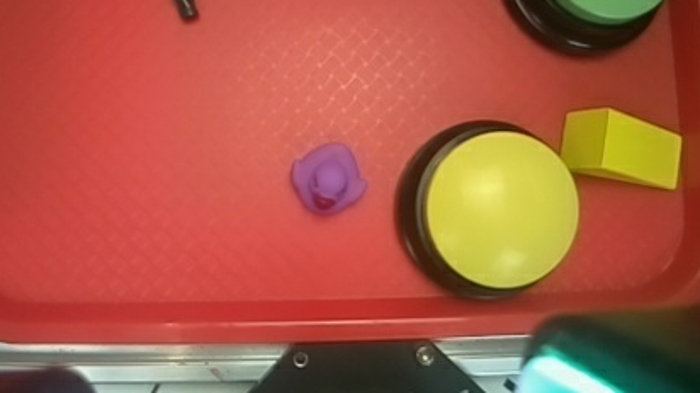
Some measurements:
**Question:** So that the arms' paths don't cross, which object should the left-hand arm in the image handle, the yellow block at column 624, row 147 or the yellow-topped button at column 495, row 210?
(A) the yellow block
(B) the yellow-topped button
**Answer:** (B) the yellow-topped button

**Question:** Seen from the camera, which direction should I sweep my arm to get from the yellow block at column 624, row 147 over to the yellow-topped button at column 495, row 210: left or right?
(A) left
(B) right
**Answer:** (A) left

**Question:** Should the camera pan left to bring the red tray at column 79, row 159 to the centre of the shot?
(A) yes
(B) no
**Answer:** (A) yes

